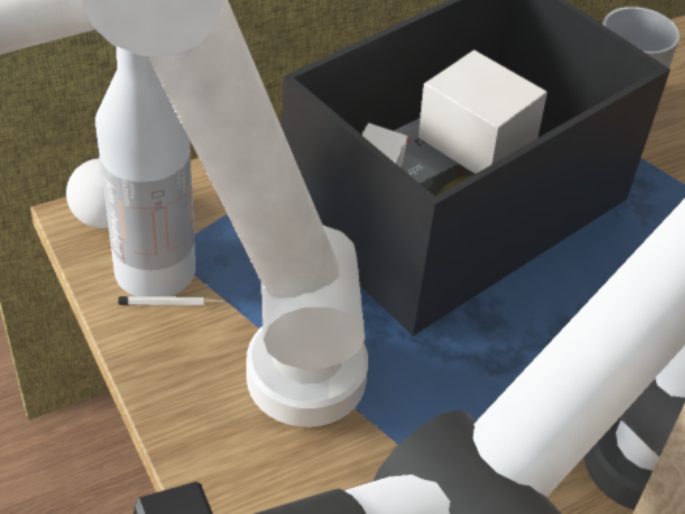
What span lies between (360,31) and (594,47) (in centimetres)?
61.9

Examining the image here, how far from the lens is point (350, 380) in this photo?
0.977 meters

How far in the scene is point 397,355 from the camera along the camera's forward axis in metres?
1.042

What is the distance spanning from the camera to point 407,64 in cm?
113.6

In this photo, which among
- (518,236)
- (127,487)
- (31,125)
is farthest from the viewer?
(127,487)

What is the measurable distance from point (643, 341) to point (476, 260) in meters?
0.413

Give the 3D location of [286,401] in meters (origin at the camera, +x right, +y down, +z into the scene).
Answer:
(-0.046, 0.119, 0.961)

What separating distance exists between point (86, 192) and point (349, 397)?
320mm

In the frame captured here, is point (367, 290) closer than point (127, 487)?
Yes

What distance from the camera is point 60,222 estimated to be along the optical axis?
1129 mm

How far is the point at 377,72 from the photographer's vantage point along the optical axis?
3.644 ft

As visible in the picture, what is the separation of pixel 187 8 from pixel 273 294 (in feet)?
0.942

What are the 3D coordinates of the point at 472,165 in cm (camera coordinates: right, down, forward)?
(11.9, -8.4, 105.7)

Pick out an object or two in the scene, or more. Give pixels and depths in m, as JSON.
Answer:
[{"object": "box", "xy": [479, 112], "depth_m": 1.019}, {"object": "pencil", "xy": [165, 300], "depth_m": 1.061}, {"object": "bottle", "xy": [146, 181], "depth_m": 0.959}]

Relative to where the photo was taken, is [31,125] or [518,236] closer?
[518,236]

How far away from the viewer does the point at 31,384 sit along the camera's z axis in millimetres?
1896

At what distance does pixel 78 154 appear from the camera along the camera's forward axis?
1602mm

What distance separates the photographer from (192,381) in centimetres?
101.1
